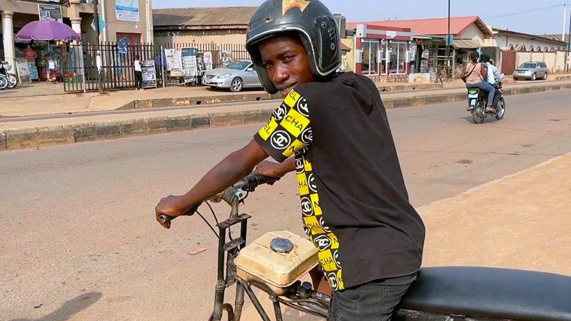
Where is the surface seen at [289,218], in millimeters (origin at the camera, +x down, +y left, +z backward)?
(548, -36, -5098)

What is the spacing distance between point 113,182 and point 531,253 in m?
4.56

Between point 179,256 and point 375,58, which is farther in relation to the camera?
point 375,58

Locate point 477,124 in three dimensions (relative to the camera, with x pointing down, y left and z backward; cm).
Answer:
(-83, -445, -1245)

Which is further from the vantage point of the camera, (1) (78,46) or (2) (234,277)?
(1) (78,46)

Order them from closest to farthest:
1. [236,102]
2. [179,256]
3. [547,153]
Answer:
[179,256], [547,153], [236,102]

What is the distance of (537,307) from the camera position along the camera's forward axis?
1.42 metres

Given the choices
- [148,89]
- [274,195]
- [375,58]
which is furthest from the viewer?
[375,58]

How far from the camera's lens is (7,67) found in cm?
2232

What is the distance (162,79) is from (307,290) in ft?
76.9

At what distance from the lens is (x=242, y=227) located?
2.09 meters

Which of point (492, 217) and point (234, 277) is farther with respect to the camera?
point (492, 217)

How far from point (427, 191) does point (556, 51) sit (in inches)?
1966

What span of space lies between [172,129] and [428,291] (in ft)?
33.1

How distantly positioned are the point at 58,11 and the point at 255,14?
2691cm

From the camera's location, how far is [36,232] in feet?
15.0

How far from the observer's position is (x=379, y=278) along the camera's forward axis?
62.9 inches

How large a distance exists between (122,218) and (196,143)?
452 centimetres

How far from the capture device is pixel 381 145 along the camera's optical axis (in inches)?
65.3

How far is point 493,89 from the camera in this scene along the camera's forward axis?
40.5 feet

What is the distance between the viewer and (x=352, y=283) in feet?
5.32

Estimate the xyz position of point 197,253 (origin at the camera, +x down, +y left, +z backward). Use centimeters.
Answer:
(72, 68, -417)

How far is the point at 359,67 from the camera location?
30737 millimetres
